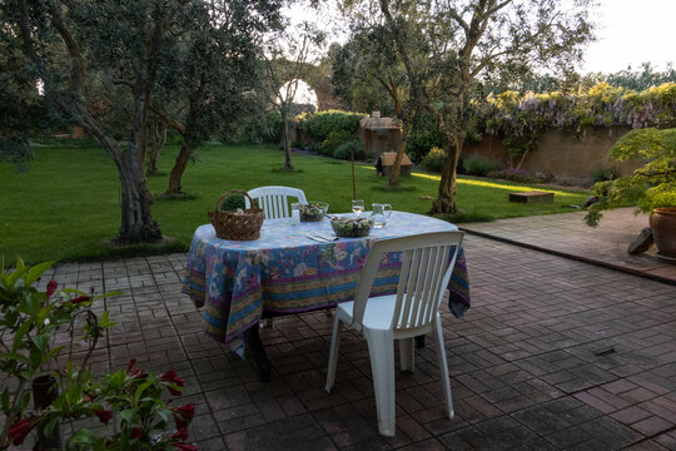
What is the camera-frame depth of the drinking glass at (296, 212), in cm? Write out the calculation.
Edge pixels: (295, 202), (296, 225)
Real size across the view ≈ 17.3 cm
Apparent size = √((296 - 295)² + (225 - 202)²) = 23 px
Focal length ≈ 490 px
Distance from the camera = focal length · real size / apparent size = 490 · 17.3 / 23 = 368.6 cm
